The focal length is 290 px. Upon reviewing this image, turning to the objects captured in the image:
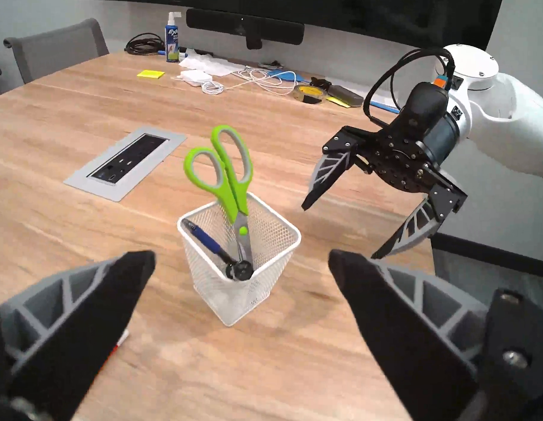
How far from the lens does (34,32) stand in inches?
49.48

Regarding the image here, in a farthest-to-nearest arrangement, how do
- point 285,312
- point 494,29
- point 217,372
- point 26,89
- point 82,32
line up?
point 82,32 > point 494,29 > point 26,89 > point 285,312 > point 217,372

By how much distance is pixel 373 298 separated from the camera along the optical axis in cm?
9.3

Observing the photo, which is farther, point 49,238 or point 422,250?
point 422,250

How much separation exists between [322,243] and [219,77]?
780 millimetres

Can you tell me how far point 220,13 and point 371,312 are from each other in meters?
1.18

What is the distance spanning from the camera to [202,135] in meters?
0.64

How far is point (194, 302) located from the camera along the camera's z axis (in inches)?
13.34

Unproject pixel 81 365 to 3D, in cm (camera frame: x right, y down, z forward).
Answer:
(-4.9, 4.1, 6.8)

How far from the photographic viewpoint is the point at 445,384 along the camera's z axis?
6.5 centimetres

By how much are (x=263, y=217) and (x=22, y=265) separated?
315mm

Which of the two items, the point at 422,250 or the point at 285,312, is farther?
the point at 422,250

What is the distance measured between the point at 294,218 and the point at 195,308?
0.21 metres

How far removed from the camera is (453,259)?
156.3 cm

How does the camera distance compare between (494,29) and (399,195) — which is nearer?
(399,195)

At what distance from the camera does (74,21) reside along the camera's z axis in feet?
3.91

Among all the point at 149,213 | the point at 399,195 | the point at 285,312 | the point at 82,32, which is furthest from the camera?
the point at 82,32

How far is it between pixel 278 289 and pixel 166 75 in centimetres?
87.8

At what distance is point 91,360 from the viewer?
0.239 ft

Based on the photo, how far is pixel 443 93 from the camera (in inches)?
9.66

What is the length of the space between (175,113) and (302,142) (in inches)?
12.99

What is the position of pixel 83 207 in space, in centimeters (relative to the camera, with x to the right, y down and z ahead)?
(-28.7, 0.1, 41.1)

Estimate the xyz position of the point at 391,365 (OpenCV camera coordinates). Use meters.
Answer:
(0.035, 0.045, 0.084)
